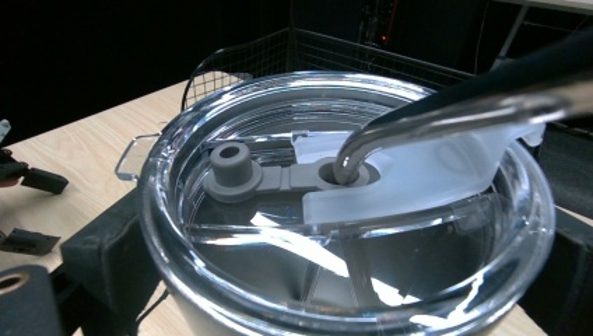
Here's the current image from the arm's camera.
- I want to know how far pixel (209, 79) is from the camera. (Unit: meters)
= 0.675
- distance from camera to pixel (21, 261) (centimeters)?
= 30.0
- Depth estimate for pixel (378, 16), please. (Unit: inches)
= 71.4
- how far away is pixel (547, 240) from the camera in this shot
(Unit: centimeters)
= 6.1
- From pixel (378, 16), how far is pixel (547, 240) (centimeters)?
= 202.9
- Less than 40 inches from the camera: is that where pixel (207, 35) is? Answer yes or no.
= No
